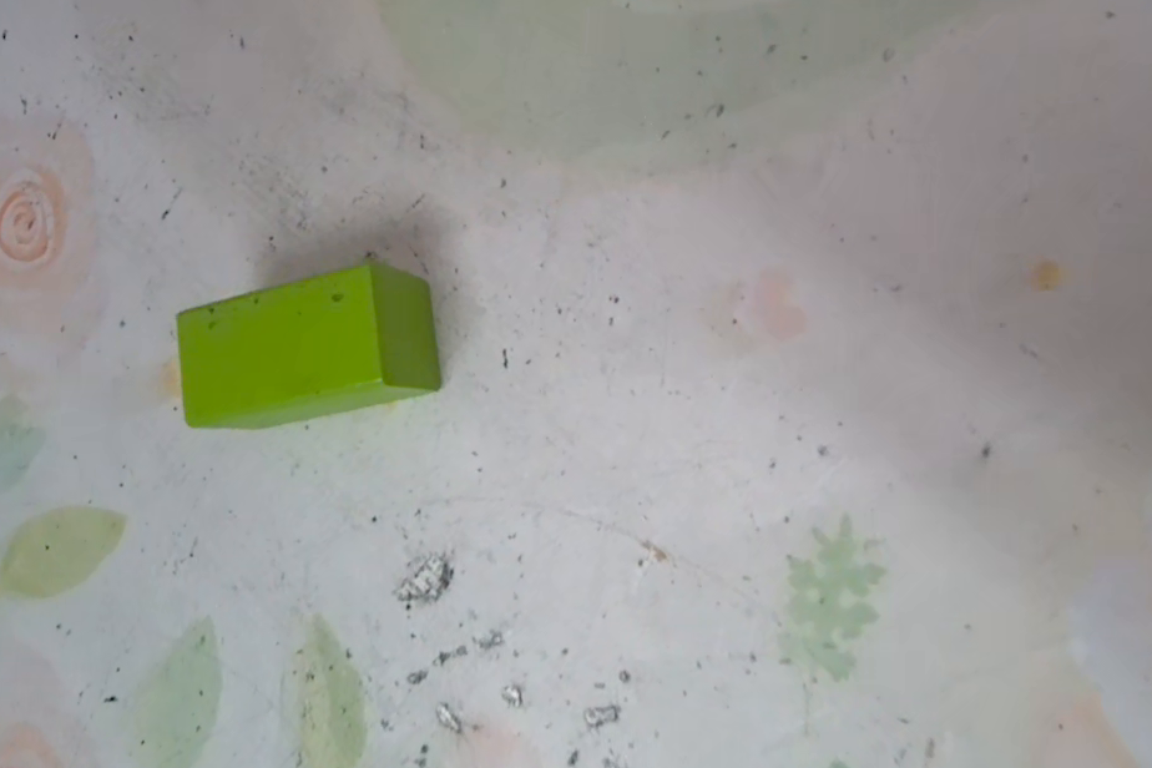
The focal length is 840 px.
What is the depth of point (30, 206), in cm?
28.1
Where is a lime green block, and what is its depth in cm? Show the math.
Position in the image: (299, 350)
Endpoints: (181, 375), (432, 320)
Apparent span = √((432 − 181)² + (375 − 320)²) = 257 px
Physical span ≈ 6.6 cm
Distance = focal length × physical span / apparent span = 840 × 6.6 / 257 = 21.6 cm
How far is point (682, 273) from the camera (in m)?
0.211
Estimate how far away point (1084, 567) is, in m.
0.180
